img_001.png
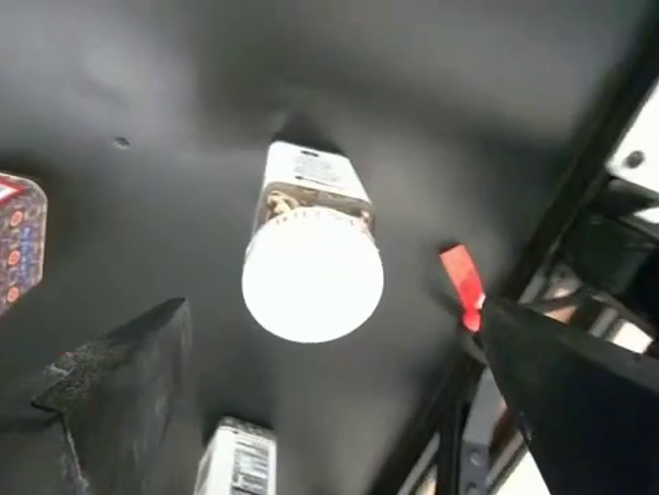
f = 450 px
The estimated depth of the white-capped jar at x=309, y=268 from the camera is 138 mm.
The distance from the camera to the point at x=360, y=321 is 146 mm.
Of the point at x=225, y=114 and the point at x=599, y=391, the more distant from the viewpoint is the point at x=225, y=114.
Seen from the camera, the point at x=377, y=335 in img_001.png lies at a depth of 281 mm.
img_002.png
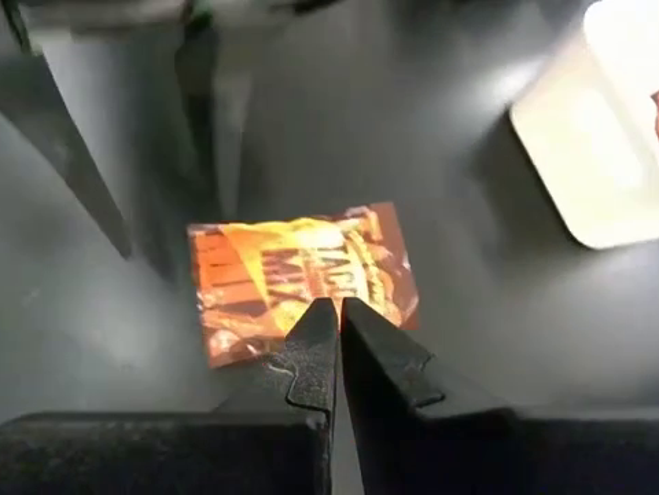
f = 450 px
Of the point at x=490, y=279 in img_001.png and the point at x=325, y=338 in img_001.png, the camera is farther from the point at x=490, y=279 in img_001.png.
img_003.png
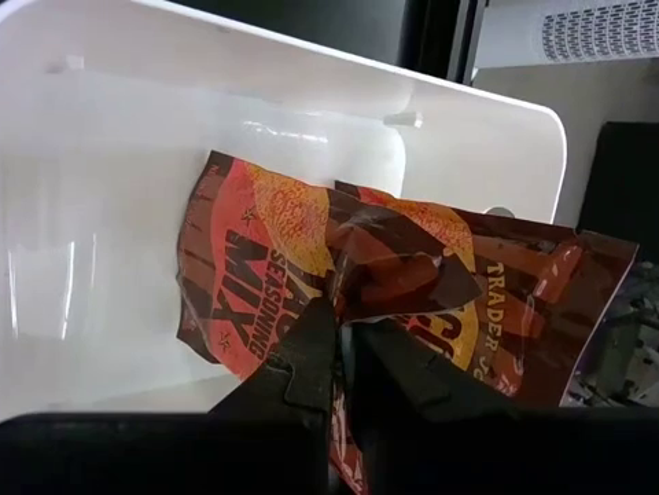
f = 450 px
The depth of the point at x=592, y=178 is 2200 mm.
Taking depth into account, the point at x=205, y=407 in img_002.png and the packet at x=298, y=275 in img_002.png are 84 mm apart.
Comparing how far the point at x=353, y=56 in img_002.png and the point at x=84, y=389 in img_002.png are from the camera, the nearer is the point at x=84, y=389 in img_002.png.
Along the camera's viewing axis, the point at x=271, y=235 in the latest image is 129 mm out.
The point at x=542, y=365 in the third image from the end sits 87 mm from the camera.
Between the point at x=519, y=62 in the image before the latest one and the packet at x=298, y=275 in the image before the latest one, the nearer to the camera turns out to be the packet at x=298, y=275 in the image before the latest one.
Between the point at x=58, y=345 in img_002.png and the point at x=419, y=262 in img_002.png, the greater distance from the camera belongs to the point at x=419, y=262 in img_002.png.
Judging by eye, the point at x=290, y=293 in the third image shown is 120 mm from the camera.
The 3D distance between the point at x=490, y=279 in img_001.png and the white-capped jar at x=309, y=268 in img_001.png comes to 165 mm.
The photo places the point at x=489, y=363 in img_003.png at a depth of 139 mm.
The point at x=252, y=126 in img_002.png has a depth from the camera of 275 mm.
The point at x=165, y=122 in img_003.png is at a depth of 163 mm.
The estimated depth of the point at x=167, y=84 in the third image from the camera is 160 mm.
